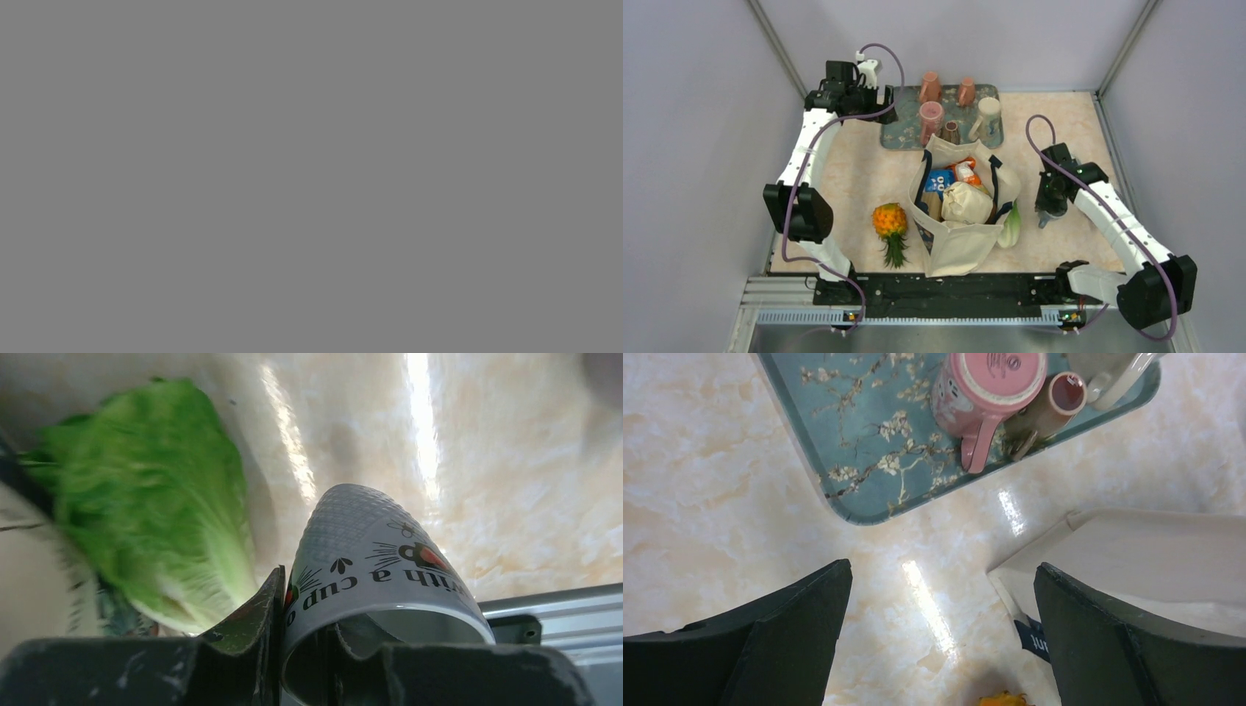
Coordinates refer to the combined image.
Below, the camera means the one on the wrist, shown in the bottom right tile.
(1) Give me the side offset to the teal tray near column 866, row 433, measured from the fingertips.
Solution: Left by 3.3 in
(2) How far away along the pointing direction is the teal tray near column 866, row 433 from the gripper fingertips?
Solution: 9.2 in
